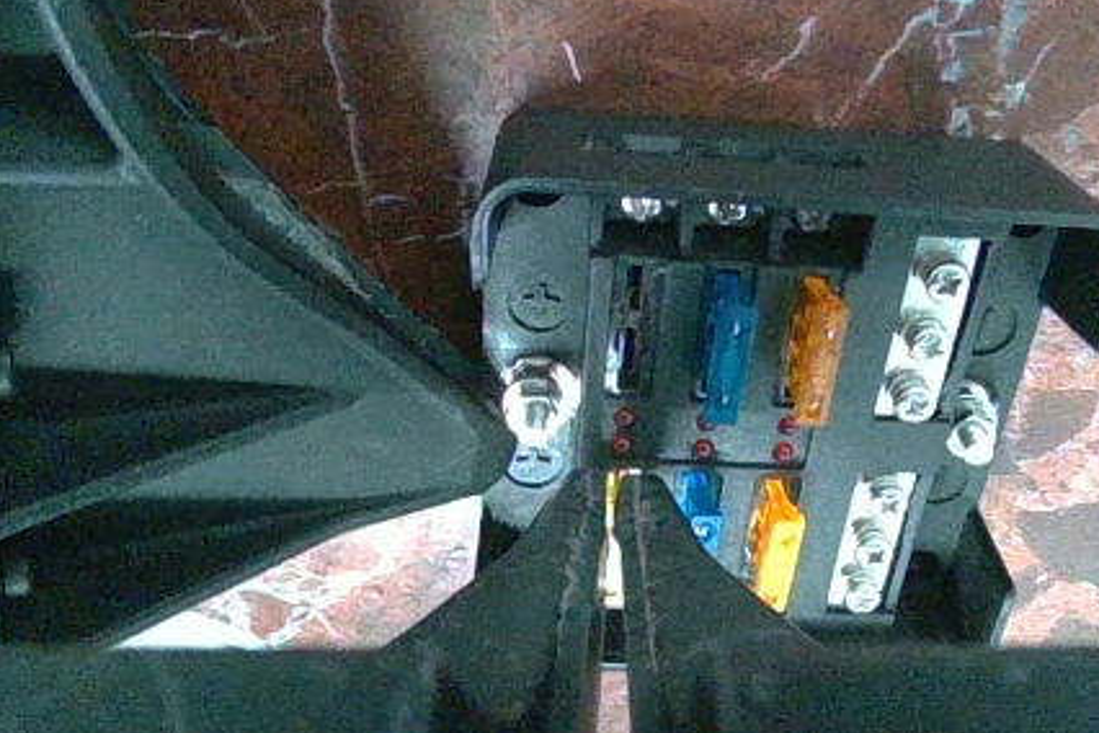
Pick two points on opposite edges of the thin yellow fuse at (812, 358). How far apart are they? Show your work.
Physical span ≈ 2.0 cm
Endpoints: (801, 425), (827, 280)
Apparent span = √((827 - 801)² + (425 - 280)²) = 147 px
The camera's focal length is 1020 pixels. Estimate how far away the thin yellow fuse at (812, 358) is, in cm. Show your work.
Distance = focal length × physical span / apparent span = 1020 × 2.0 / 147 = 13.9 cm
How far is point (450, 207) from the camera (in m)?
0.159
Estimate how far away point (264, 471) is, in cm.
13.6
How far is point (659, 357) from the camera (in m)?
0.144
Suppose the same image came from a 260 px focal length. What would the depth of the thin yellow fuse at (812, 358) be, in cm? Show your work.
Distance = focal length × physical span / apparent span = 260 × 2.0 / 147 = 3.5 cm
